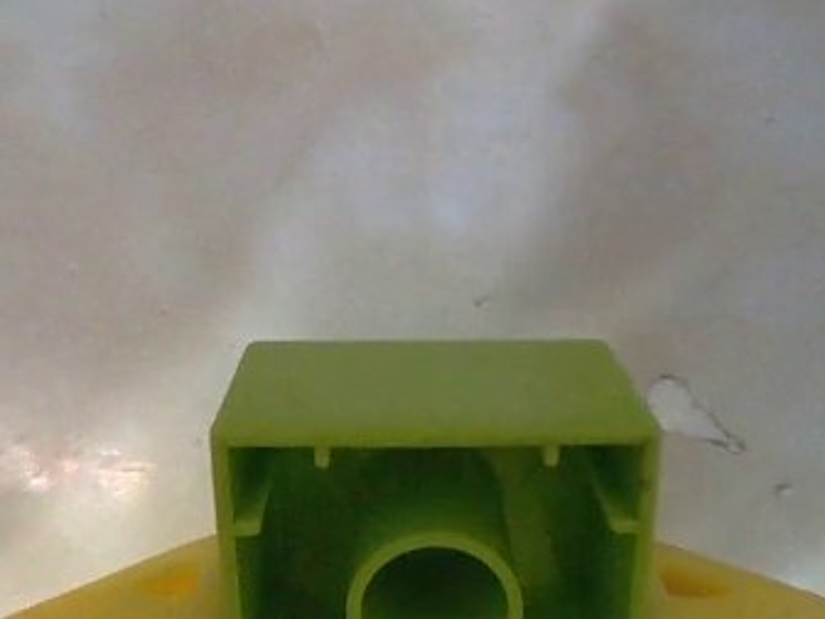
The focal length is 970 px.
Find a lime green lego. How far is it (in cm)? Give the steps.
Location: (438, 504)
Opposite edges: (224, 573), (646, 573)
Apparent size = 646 − 224 = 422 px
Real size ≈ 3.0 cm
Depth = focal length × real size ÷ apparent size = 970 × 3.0 ÷ 422 = 6.9 cm
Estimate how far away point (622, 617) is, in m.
0.070
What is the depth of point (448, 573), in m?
0.077
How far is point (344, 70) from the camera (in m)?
0.093
